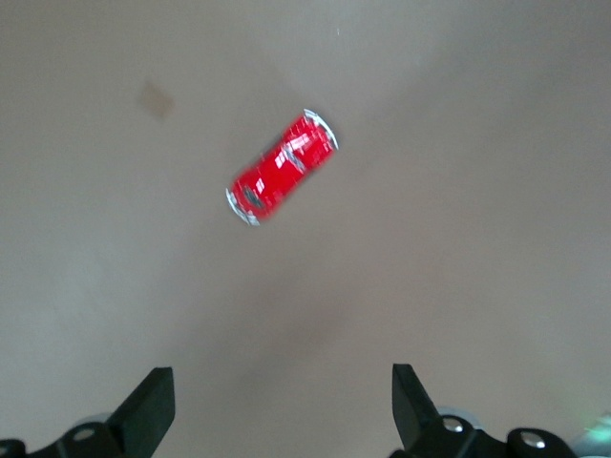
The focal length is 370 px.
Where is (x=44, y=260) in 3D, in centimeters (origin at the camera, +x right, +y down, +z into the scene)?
(-25.8, 2.7, 35.9)

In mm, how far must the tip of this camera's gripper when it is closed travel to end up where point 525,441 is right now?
96

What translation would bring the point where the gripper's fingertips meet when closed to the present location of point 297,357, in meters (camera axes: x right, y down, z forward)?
(-0.002, 0.076, 0.245)

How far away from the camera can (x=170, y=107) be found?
333mm

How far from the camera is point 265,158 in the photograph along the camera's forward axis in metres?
0.351

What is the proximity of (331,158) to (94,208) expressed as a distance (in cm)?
23.2

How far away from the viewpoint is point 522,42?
34.4 centimetres

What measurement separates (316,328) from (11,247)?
0.312m

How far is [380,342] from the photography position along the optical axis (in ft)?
1.356

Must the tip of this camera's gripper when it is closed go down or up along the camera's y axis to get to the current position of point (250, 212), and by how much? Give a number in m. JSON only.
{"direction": "up", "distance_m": 0.083}

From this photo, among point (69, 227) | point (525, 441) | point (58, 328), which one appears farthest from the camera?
point (58, 328)

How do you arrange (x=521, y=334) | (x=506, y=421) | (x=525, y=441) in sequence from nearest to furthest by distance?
(x=525, y=441) < (x=521, y=334) < (x=506, y=421)

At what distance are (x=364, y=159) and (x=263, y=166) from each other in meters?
0.098

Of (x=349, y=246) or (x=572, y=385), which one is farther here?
(x=572, y=385)

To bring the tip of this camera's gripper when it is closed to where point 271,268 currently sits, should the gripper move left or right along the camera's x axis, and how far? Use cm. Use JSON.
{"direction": "left", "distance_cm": 2.7}

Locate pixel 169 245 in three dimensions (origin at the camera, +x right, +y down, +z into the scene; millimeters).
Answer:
(-138, 12, 366)

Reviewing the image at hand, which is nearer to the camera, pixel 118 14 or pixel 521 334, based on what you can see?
pixel 118 14

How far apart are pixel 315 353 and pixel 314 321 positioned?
4.0cm

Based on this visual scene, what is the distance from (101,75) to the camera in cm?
32.2

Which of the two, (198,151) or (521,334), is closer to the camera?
(198,151)

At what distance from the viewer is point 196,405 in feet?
1.360

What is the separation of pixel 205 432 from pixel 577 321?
0.451m

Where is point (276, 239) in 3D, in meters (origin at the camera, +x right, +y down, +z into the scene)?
(-0.032, 0.007, 0.373)

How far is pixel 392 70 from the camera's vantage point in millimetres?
341

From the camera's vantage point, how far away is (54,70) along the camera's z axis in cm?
31.8

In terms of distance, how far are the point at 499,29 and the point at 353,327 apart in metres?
0.326

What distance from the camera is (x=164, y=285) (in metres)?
0.376
